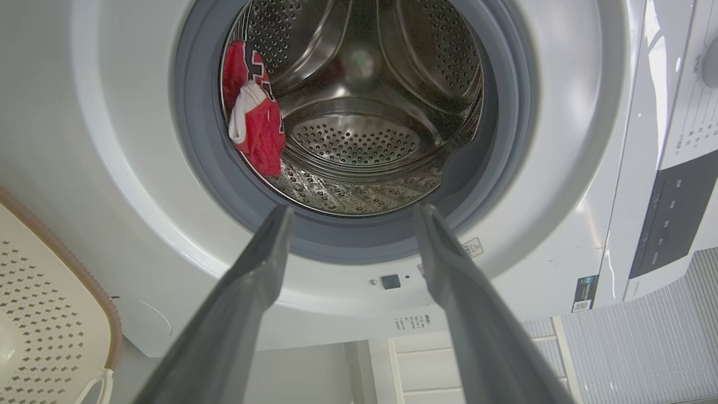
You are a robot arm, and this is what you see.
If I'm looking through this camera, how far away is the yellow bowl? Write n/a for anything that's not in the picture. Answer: n/a
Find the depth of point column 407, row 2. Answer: 56.2 cm.
